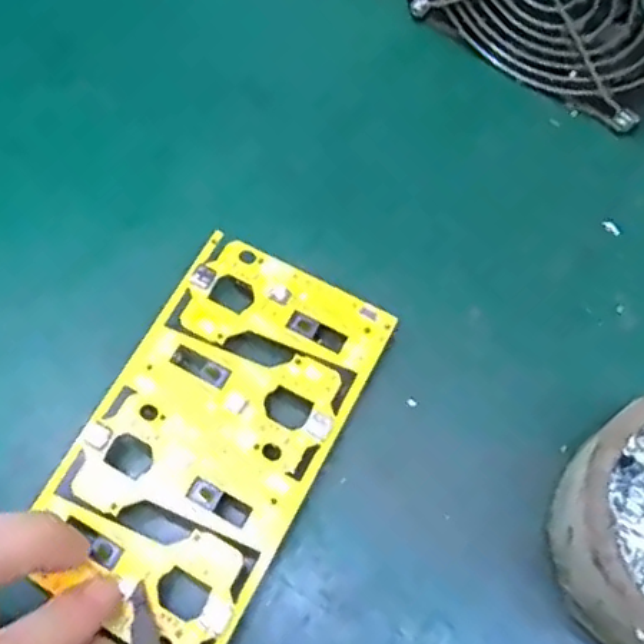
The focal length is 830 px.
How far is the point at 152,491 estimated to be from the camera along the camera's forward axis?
0.941 feet

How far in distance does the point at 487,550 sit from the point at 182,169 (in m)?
0.193

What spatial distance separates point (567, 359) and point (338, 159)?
125 millimetres

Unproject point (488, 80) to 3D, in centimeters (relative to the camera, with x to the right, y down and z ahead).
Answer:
(7.6, -11.0, 37.5)

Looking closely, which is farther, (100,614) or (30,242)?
(30,242)

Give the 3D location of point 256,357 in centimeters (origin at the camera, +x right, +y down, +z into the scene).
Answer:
(-2.4, 1.3, 30.6)

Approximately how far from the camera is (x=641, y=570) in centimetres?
29.2

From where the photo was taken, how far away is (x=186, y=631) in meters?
0.271

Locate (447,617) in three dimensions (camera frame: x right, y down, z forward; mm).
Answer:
(42, 99, 292)

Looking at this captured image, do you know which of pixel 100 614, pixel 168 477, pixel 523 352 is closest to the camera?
pixel 100 614

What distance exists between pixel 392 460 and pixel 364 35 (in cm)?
20.3

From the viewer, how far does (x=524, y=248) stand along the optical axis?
344 millimetres

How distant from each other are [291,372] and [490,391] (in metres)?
0.077

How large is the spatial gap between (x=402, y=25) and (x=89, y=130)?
0.157 metres

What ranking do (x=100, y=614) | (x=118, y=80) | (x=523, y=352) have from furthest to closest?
(x=118, y=80), (x=523, y=352), (x=100, y=614)

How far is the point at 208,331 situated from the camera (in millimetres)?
308

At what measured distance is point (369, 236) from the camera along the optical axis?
34.4 cm

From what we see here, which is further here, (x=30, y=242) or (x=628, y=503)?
(x=30, y=242)

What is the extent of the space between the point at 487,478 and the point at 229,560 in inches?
3.80

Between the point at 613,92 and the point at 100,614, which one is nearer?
the point at 100,614

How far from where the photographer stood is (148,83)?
1.220ft

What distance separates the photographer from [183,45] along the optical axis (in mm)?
385

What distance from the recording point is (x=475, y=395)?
320mm
